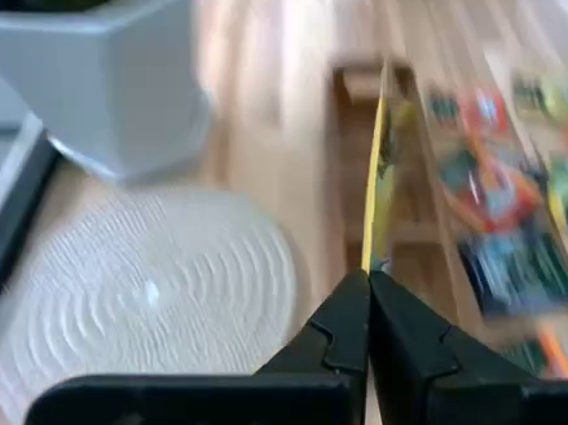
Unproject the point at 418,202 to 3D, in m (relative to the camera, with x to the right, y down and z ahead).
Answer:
(0.094, -0.007, 0.285)

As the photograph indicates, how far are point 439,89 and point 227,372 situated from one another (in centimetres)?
33.8

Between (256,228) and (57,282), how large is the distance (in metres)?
0.139

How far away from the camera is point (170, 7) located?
27.2 cm

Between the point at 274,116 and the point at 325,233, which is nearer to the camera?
the point at 325,233

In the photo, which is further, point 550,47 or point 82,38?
point 550,47

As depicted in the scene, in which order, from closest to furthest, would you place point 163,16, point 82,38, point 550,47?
point 82,38 → point 163,16 → point 550,47

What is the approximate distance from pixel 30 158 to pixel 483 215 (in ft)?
1.203

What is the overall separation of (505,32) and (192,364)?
494 mm

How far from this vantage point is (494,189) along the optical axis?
0.337 m

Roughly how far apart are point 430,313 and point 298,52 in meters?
0.439

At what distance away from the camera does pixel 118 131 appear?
1.008 ft

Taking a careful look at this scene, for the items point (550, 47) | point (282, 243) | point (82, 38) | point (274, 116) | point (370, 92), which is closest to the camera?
point (82, 38)

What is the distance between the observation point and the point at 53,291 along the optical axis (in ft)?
0.983

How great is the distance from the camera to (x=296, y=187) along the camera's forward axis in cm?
35.2

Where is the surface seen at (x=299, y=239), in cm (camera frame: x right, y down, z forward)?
(1.3, 2.1, 32.1)

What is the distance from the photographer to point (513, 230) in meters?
0.309

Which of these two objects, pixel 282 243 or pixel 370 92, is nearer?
pixel 282 243

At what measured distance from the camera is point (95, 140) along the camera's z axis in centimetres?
32.0

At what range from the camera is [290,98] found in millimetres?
422

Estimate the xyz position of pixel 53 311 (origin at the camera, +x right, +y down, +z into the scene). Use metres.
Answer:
(-0.149, 0.065, 0.291)

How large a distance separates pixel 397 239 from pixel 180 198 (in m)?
0.175

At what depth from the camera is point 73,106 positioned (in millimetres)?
295
